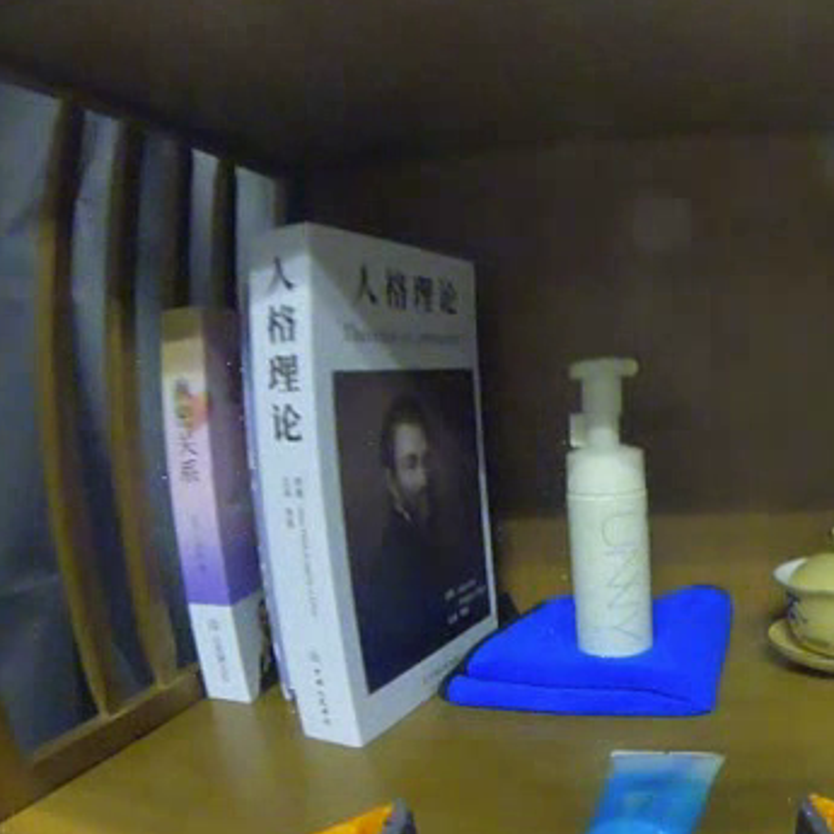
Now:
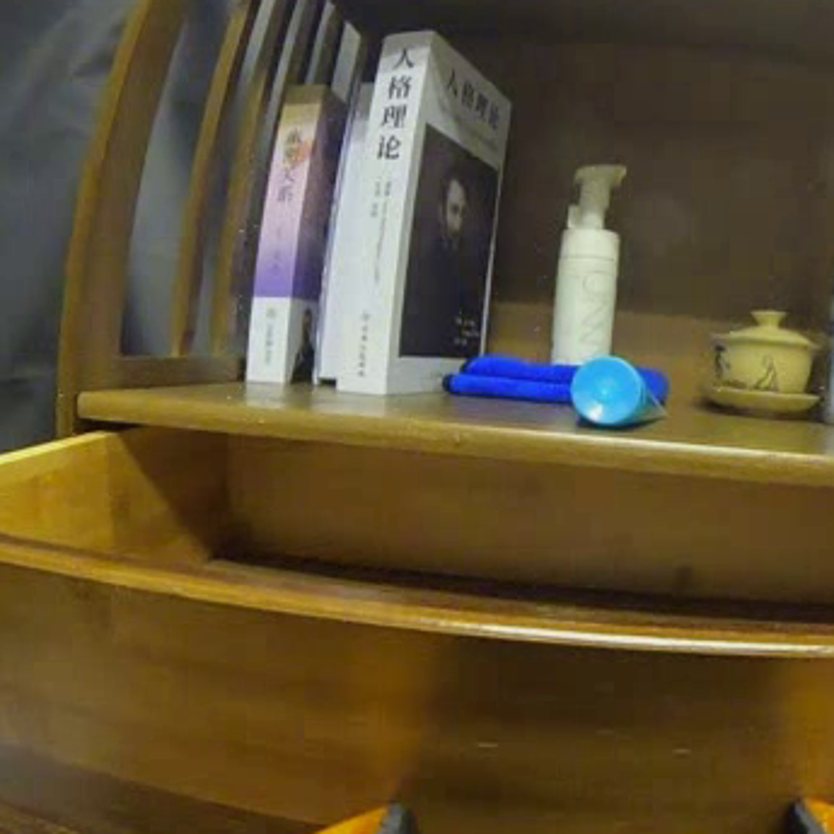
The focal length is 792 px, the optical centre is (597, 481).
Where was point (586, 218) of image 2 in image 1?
[594, 435]
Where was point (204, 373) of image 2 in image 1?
[152, 715]
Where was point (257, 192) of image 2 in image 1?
[155, 472]
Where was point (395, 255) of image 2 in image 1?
[330, 574]
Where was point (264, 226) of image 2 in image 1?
[177, 514]
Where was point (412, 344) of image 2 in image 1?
[384, 670]
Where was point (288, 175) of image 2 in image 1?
[187, 444]
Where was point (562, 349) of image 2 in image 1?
[588, 619]
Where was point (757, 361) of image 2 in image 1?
out of view
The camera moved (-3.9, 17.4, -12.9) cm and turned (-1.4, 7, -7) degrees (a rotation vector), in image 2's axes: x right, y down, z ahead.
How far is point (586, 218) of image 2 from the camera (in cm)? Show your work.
In image 1: (594, 435)
Lens distortion: too large to triangulate
Estimated depth ≈ 54.1 cm
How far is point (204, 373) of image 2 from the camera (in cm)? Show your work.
In image 1: (152, 715)
Lens distortion: too large to triangulate
Estimated depth ≈ 43.9 cm
